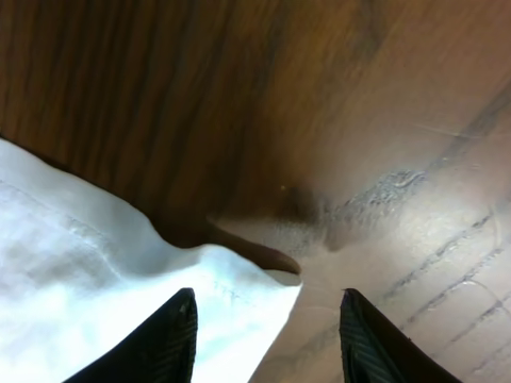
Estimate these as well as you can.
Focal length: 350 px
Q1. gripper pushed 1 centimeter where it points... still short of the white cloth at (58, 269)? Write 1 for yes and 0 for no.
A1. 1

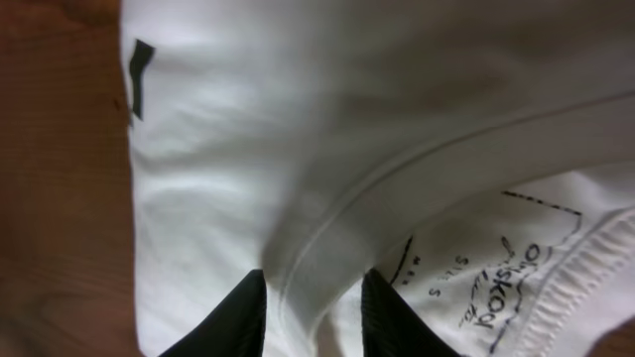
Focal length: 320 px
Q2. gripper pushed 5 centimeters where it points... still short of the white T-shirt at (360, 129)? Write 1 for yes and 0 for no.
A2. 0

